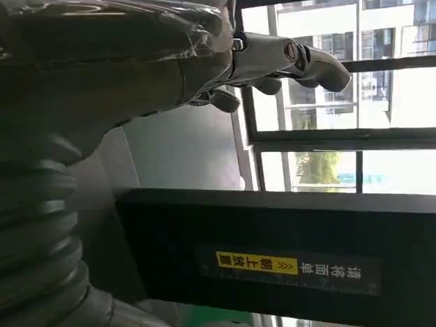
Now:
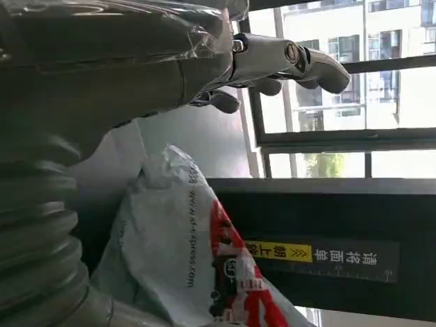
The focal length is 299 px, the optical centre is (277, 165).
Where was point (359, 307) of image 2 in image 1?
[344, 319]
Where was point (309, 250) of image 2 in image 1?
[295, 263]
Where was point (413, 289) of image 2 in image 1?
[396, 302]
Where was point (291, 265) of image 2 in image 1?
[278, 277]
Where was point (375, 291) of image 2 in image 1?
[359, 303]
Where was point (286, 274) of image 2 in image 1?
[272, 286]
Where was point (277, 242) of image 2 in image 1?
[263, 255]
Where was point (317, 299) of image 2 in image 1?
[303, 310]
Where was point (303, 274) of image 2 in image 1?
[289, 286]
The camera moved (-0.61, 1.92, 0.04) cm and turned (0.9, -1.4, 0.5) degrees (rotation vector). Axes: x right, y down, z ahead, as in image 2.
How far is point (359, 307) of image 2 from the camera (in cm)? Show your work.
In image 1: (344, 319)
Lens distortion: small
With the camera's turn undone = (344, 319) rotated by (-0.9, 1.4, -0.5) degrees = (354, 325)
Disparity in y = 325 - 307 = 18 px
Pixels from centre = 325 - 165 = 160 px
Depth = (focal length · move down - pixels from centre · move ahead) / disparity = (299 · 1.92 - 160 · 0.04) / 18 = (574.08 - 6.4) / 18 = 567.68 / 18 = 31.5 cm
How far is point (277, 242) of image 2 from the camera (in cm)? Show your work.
In image 1: (263, 255)
Lens distortion: small
With the camera's turn undone = (263, 255) rotated by (-0.9, 1.4, -0.5) degrees = (271, 260)
Disparity in y = 260 - 242 = 18 px
Pixels from centre = 260 - 165 = 95 px
Depth = (focal length · move down - pixels from centre · move ahead) / disparity = (299 · 1.92 - 95 · 0.04) / 18 = (574.08 - 3.8) / 18 = 570.28 / 18 = 31.7 cm
